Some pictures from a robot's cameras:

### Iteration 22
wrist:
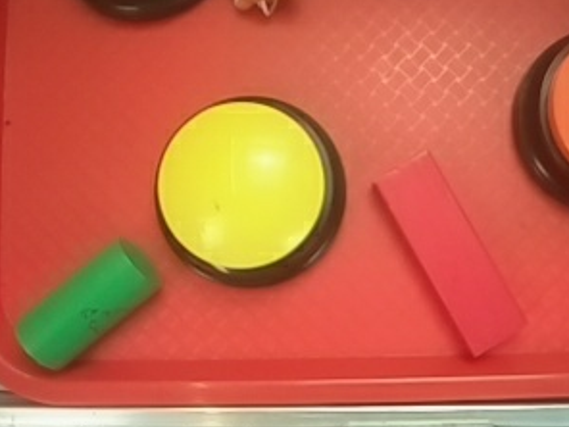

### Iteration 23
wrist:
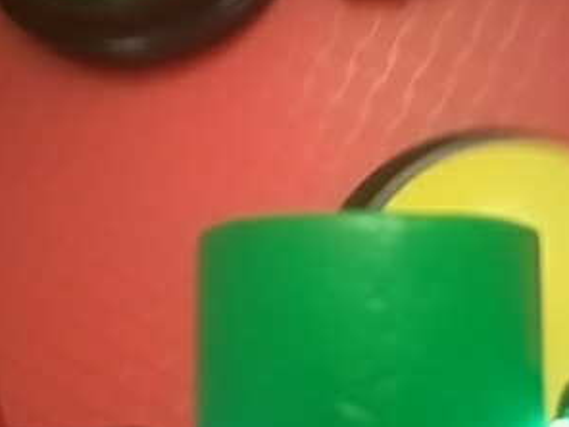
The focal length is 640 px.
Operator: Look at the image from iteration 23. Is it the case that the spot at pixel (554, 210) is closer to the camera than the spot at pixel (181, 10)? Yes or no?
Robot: yes
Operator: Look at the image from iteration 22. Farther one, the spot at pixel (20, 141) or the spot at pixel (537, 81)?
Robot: the spot at pixel (20, 141)
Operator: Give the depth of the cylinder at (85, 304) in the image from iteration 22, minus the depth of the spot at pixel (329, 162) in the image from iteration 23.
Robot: 11.5 cm
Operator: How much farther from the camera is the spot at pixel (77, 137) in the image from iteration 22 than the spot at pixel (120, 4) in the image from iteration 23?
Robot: 16.7 cm
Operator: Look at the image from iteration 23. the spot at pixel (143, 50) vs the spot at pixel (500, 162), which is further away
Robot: the spot at pixel (143, 50)
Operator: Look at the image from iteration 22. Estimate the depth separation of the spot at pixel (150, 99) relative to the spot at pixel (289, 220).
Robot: around 5.1 cm
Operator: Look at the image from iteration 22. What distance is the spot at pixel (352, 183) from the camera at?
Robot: around 30.5 cm
